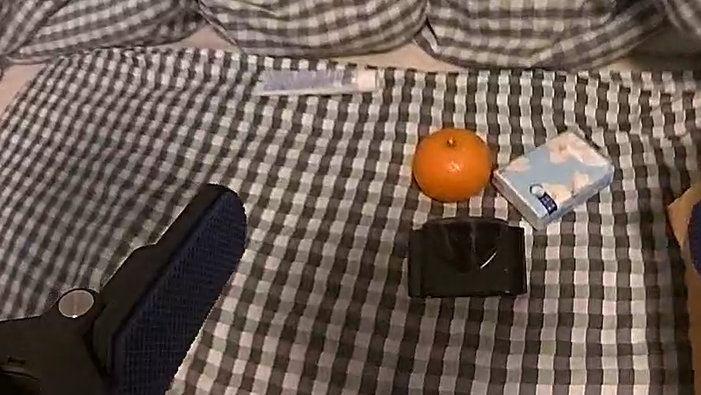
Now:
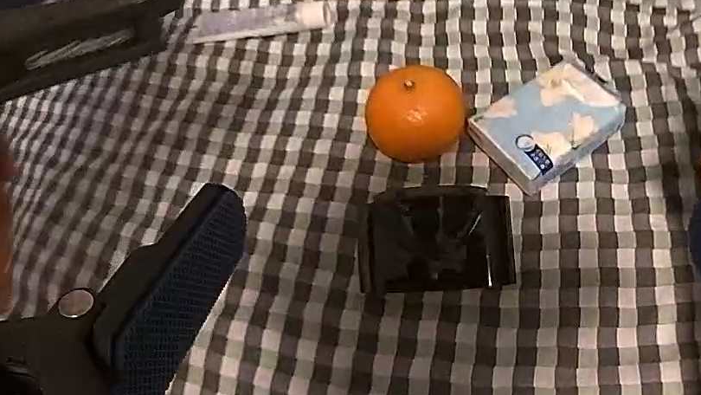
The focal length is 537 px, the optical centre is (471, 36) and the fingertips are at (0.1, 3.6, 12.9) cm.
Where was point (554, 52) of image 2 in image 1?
[560, 123]
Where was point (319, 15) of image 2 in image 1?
[371, 81]
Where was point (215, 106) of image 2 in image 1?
[282, 149]
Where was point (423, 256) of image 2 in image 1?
[460, 270]
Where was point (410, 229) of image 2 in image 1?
[450, 249]
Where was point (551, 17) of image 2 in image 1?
[559, 95]
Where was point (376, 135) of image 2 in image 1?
[421, 180]
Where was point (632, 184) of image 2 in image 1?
[616, 225]
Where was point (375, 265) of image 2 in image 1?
[421, 275]
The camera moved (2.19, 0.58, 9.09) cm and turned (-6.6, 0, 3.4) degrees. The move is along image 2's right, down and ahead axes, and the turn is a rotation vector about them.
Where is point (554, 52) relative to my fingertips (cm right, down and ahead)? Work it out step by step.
In image 1: (560, 123)
Lens distortion: small
With the camera's turn undone = (560, 123) rotated by (6.6, 0, -3.4) degrees = (562, 55)
Disparity in x = 562 − 554 = 8 px, too small to triangulate
Estimated depth ≈ 33.3 cm
Right of the camera = (x − centre x) × depth / focal length = (554 − 471) × 33.3 / 537 = 5.1 cm
Down from the camera = (y − centre y) × depth / focal length = (52 − 36) × 33.3 / 537 = 1.0 cm
From the fingertips = (right, down, depth) − fingertips = (5.1, 1.0, 33.3) − (0.1, 3.6, 12.9) = (5.0, -2.6, 20.4) cm
Between the fingers? no
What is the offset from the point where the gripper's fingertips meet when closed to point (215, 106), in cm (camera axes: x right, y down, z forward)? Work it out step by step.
In image 1: (282, 149)
Lens distortion: too large to triangulate
Estimated depth ≈ 33.0 cm
Right of the camera ≈ -17.2 cm
Down from the camera ≈ 4.7 cm
From the fingertips = (right, down, depth) − fingertips = (-17.2, 4.7, 33.0) − (0.1, 3.6, 12.9) = (-17.3, 1.1, 20.1) cm
Between the fingers? no
